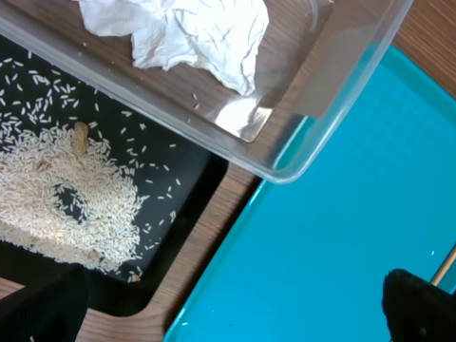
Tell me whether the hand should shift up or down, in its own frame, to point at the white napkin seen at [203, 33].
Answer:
up
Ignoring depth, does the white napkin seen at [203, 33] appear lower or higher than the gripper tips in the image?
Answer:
higher
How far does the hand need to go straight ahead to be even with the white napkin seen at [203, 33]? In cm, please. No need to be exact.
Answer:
22 centimeters
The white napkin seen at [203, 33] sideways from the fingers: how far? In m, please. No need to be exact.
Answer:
0.03 meters left
